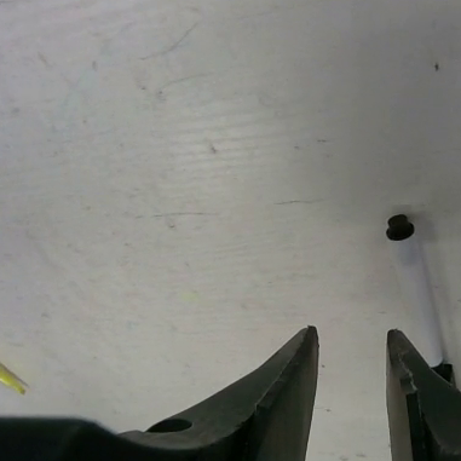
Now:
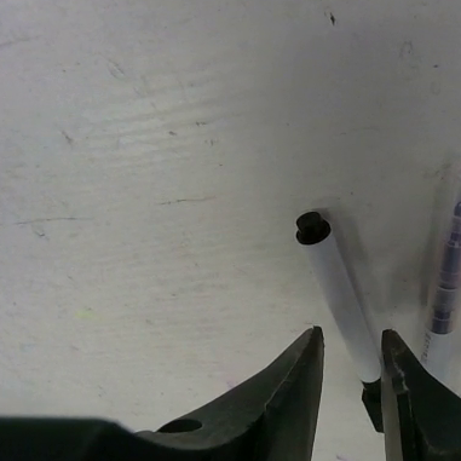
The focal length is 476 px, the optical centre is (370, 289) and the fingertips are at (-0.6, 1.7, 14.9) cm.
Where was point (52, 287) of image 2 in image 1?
[169, 271]
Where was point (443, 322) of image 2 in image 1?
out of view
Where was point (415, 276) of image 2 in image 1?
out of view
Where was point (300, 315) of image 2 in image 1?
[377, 304]
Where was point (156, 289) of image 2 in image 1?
[256, 277]
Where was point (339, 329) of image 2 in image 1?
[409, 318]
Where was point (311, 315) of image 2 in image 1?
[386, 304]
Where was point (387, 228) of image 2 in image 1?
out of view
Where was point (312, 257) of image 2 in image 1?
[395, 253]
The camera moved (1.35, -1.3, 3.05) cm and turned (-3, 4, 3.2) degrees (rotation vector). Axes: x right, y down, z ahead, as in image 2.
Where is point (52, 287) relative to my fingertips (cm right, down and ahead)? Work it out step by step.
In image 1: (169, 271)
Lens distortion: small
Corrected for the turn = (169, 271) rotated by (3, -4, -3.2) degrees = (127, 258)
Shift in x = 127 − 52 = 75 px
Pixels from centre = 127 − 370 = -243 px
Depth = (focal length × move right − pixels from centre × move ahead) ÷ shift = (476 × 1.35 − (-243) × 3.05) ÷ 75 = (642.6 − (-741.15)) ÷ 75 = 1383.75 ÷ 75 = 18.4 cm
Right of the camera ≈ -12.5 cm
Down from the camera ≈ -0.1 cm
Offset = (right, down, depth) − fingertips = (-12.5, -0.1, 18.4) − (-0.6, 1.7, 14.9) = (-11.9, -1.8, 3.5) cm
Between the fingers? no
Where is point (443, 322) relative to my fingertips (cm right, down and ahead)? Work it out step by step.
In image 1: out of view, so can't triangulate
Depth ≈ 14.9 cm
Right of the camera = (x − centre x) × depth ÷ focal length = (443 − 370) × 14.9 ÷ 476 = 2.3 cm
Down from the camera = (y − centre y) × depth ÷ focal length = (322 − 289) × 14.9 ÷ 476 = 1.0 cm
Offset = (right, down, depth) − fingertips = (2.3, 1.0, 14.9) − (-0.6, 1.7, 14.9) = (2.9, -0.7, 0.0) cm
Between the fingers? maybe
